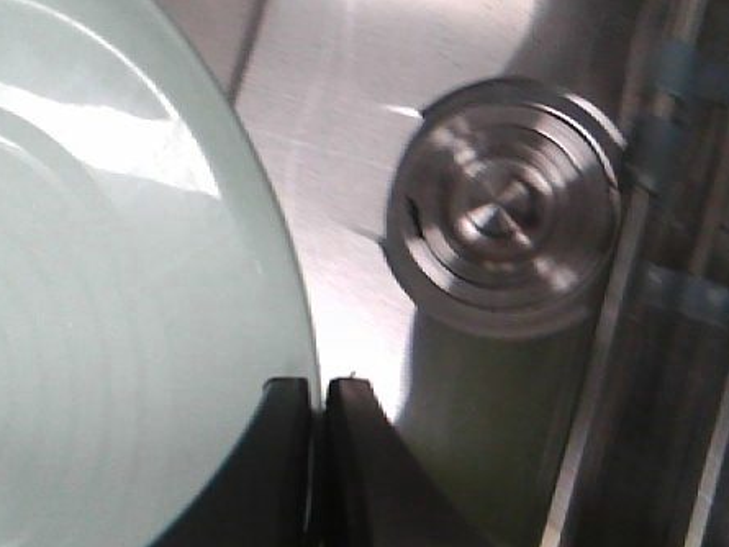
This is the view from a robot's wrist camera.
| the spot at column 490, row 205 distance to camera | 42 cm. |
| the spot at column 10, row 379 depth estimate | 17 cm. |
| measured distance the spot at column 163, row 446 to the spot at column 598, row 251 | 29 cm. |
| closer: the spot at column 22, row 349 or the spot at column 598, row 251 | The spot at column 22, row 349. |
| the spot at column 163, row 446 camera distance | 16 cm. |
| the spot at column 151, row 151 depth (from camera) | 16 cm. |
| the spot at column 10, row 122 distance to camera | 16 cm. |
